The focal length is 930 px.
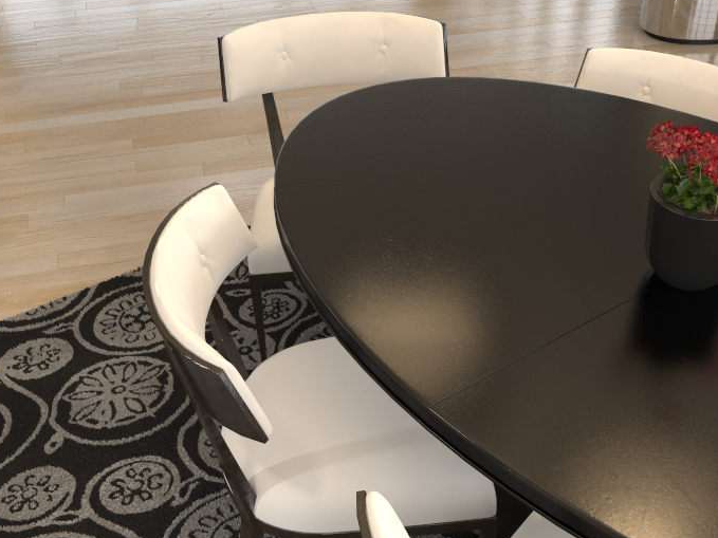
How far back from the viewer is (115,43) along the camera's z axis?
490 cm

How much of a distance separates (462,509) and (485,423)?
43cm

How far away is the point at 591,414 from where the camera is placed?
55.2 inches

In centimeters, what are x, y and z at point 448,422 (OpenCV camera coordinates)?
(14, 23, 141)

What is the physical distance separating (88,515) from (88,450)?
231 mm

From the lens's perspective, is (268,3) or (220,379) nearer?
(220,379)

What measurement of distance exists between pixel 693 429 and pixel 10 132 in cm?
346

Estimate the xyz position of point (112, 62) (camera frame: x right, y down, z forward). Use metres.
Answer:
(-1.15, -0.95, 4.71)

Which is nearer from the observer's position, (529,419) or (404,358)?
(529,419)

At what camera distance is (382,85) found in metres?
2.46

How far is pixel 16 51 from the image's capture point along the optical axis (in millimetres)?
4860

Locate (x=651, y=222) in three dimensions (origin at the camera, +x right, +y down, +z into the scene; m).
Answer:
(0.51, -0.08, 1.63)

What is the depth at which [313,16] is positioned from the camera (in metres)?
2.78

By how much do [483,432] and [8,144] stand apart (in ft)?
10.4

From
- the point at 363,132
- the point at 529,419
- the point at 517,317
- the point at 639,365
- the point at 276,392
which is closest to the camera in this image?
the point at 529,419

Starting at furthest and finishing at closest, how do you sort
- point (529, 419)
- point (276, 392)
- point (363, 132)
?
point (363, 132) > point (276, 392) > point (529, 419)

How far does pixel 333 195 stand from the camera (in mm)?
2002

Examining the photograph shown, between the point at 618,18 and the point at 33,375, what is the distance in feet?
11.8

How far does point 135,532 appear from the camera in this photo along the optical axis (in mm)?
2221

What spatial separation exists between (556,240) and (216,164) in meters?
2.23

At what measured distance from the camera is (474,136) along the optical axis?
2200 millimetres

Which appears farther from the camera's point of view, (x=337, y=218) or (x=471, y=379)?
(x=337, y=218)

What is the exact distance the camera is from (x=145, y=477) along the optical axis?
237 cm
